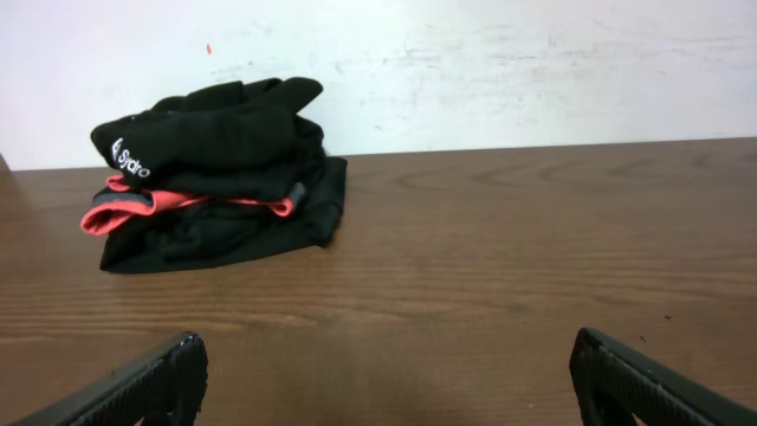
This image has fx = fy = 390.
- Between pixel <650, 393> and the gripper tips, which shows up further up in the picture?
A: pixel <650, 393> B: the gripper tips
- B: the gripper tips
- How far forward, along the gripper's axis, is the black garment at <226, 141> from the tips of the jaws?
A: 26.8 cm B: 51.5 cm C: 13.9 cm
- A: 26.8 cm
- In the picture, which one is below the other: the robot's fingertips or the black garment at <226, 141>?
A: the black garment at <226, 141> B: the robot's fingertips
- B: the robot's fingertips
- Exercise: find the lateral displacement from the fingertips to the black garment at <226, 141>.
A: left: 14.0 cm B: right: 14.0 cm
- A: left: 14.0 cm
